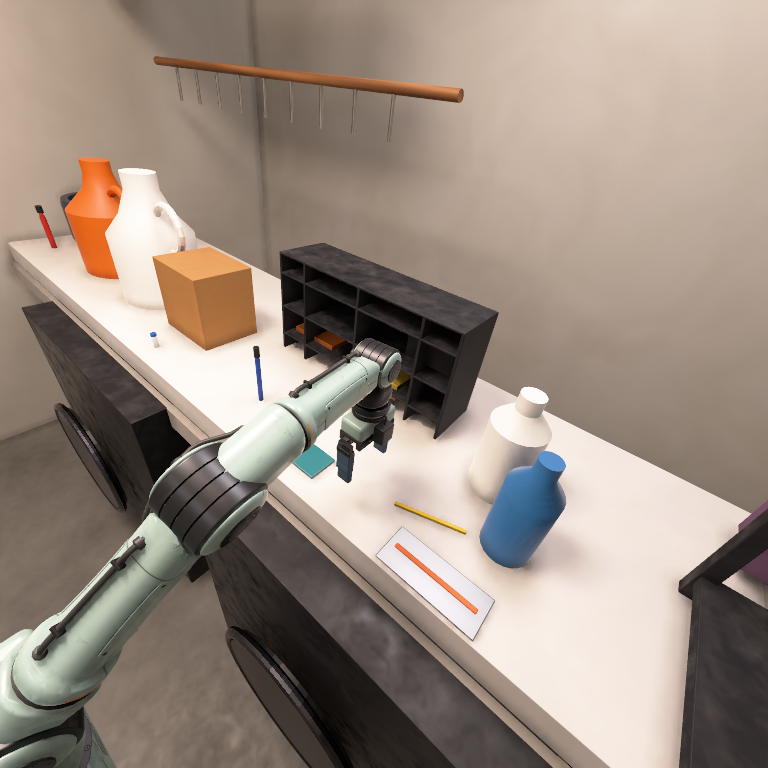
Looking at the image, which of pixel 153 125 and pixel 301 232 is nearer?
pixel 153 125

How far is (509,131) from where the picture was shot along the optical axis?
138.8cm

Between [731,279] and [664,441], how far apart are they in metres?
0.642

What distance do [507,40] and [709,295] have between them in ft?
3.626

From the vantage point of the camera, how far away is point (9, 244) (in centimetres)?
156.0

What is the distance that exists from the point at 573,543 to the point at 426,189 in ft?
5.043

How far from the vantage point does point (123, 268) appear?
1.192 m

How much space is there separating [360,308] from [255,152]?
75.50 inches

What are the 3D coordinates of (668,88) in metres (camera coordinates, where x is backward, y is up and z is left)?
(-1.092, 0.870, -0.837)

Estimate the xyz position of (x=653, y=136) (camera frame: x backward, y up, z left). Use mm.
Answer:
(-1152, 769, -837)

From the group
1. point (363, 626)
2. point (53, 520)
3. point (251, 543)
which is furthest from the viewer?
point (53, 520)

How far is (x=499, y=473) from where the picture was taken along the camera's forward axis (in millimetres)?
736

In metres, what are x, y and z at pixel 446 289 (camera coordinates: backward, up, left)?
(-1.825, 0.465, -0.307)

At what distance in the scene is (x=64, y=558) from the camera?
146.9 cm

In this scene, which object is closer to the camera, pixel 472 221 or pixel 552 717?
pixel 552 717

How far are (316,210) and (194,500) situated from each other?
2.129 m

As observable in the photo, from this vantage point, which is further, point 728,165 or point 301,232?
point 301,232

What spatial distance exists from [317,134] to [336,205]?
346 millimetres

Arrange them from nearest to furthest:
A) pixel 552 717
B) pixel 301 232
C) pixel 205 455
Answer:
1. pixel 205 455
2. pixel 552 717
3. pixel 301 232

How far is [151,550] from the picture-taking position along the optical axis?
0.352 metres

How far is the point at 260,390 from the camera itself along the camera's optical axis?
3.091 ft

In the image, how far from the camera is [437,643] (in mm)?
633

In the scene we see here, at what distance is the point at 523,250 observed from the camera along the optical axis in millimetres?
1527
